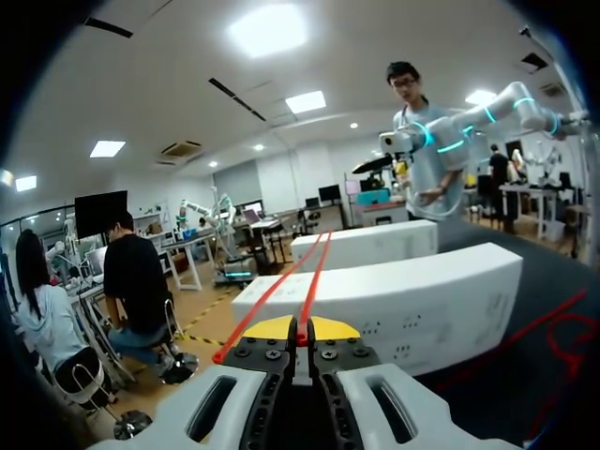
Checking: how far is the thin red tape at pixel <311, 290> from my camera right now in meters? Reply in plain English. The distance between the lens and the thin red tape at pixel <311, 290> is 0.16 m.
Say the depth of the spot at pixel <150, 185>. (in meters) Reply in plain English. The spot at pixel <150, 185> is at a depth of 3.58 m.
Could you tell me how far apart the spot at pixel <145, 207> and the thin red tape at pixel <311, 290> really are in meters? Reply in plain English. Measured point to point, the spot at pixel <145, 207> and the thin red tape at pixel <311, 290> are 4.92 m apart.
